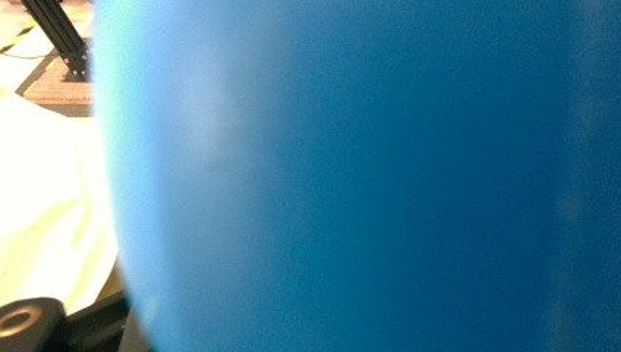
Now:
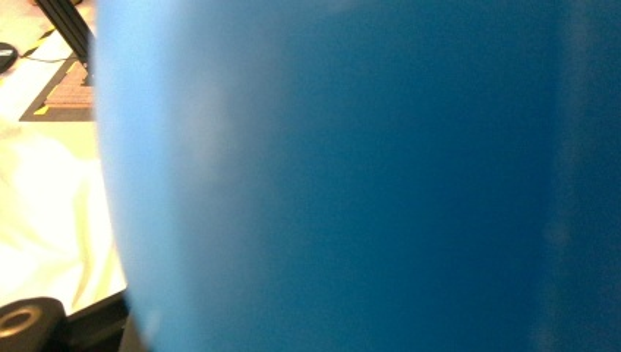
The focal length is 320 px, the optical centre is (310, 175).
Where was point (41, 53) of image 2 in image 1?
[19, 50]
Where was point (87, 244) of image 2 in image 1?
[81, 195]
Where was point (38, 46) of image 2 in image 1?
[15, 43]
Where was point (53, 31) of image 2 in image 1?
[32, 28]
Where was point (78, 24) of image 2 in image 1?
[61, 19]
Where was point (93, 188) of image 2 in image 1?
[87, 144]
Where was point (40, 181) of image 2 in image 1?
[32, 134]
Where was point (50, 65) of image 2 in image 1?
[28, 61]
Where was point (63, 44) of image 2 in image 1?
[44, 40]
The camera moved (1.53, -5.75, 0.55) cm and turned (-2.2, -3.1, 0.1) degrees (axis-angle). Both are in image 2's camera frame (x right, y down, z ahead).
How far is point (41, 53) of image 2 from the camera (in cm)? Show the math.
In image 1: (19, 50)
Lens distortion: small
Corrected for the turn = (19, 50) rotated by (2.2, 3.1, -0.1) degrees = (45, 42)
Disparity in y = 42 − 53 = -11 px
Pixels from centre = 42 − 175 = -133 px
Depth = (focal length × move down − pixels from centre × move ahead) / disparity = (320 × (-5.75) − (-133) × 0.55) / (-11) = (-1840 − (-73.15)) / (-11) = -1766.85 / (-11) = 160.6 cm
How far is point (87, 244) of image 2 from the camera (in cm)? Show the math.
In image 1: (81, 195)
Lens distortion: small
Corrected for the turn = (81, 195) rotated by (2.2, 3.1, -0.1) degrees = (107, 183)
Disparity in y = 183 − 244 = -61 px
Pixels from centre = 183 − 175 = 8 px
Depth = (focal length × move down − pixels from centre × move ahead) / disparity = (320 × (-5.75) − 8 × 0.55) / (-61) = (-1840 − 4.4) / (-61) = -1844.4 / (-61) = 30.2 cm
